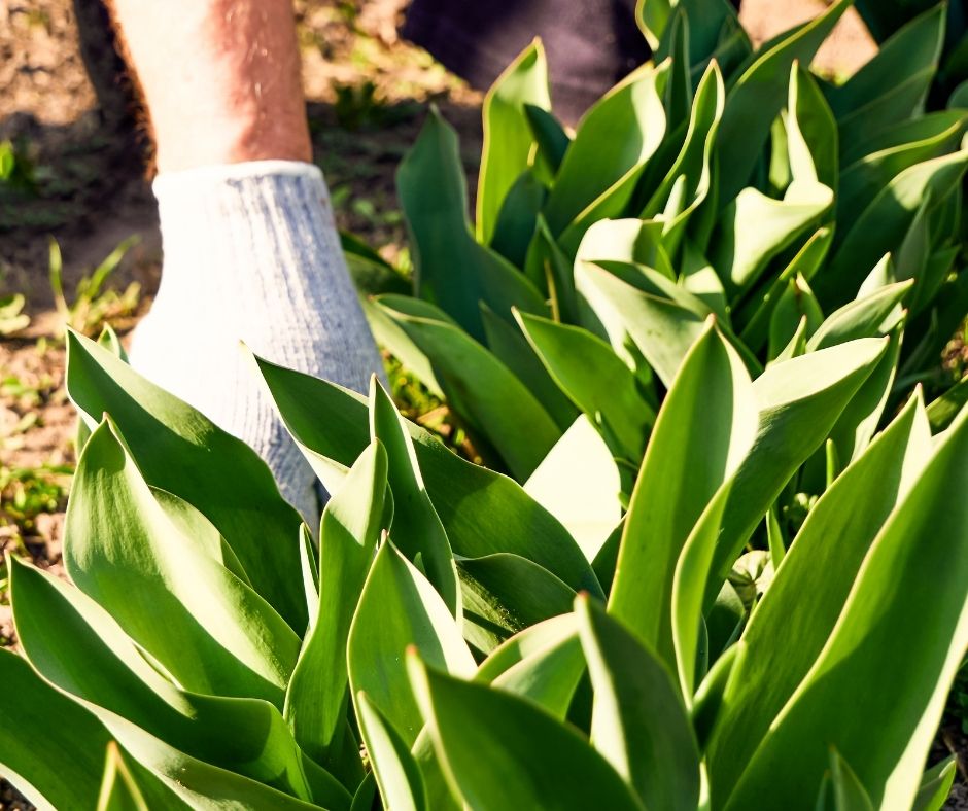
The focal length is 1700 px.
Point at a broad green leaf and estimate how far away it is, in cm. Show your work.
Location: (814, 590)
Endpoints: (715, 800), (915, 398)
Size in the image = √((915 − 715)² + (800 − 398)²) = 449 px
Real size ≈ 14.1 cm
Distance = focal length × real size / size in the image = 1700 × 14.1 / 449 = 53.4 cm
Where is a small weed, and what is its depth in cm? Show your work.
Location: (94, 292)
Endpoints: (58, 310), (139, 240)
Size in the image = √((139 − 58)² + (310 − 240)²) = 107 px
Real size ≈ 6.2 cm
Distance = focal length × real size / size in the image = 1700 × 6.2 / 107 = 98.5 cm
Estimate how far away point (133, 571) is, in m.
0.564
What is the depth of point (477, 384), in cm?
71.8
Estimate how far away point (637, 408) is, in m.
0.709
